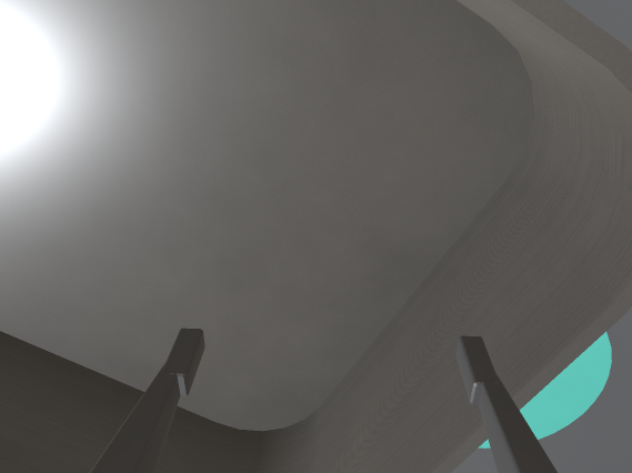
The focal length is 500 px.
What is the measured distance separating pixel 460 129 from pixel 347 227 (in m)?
0.059

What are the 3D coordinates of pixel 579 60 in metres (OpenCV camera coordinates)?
(0.057, -0.038, 0.105)

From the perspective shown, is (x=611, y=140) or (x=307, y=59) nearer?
(x=611, y=140)

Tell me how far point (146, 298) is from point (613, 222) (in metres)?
0.187

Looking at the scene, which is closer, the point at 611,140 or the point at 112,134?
the point at 611,140

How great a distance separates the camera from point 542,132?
0.170 meters

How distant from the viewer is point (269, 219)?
20.4 cm

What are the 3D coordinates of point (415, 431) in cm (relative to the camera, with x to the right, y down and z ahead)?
(3.3, 6.5, 16.5)

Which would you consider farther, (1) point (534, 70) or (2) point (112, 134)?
(2) point (112, 134)

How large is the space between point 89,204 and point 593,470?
0.948 ft

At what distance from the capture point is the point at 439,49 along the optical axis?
6.66 inches

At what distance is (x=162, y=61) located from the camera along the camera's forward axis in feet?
0.580

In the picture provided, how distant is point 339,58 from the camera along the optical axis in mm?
173

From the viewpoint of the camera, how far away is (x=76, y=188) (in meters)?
0.203

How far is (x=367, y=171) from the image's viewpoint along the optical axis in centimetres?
19.2

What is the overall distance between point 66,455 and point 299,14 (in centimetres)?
20.0

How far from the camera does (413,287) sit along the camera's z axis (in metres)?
0.216

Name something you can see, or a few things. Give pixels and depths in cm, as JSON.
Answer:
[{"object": "bin", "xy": [292, 211], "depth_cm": 20.2}]
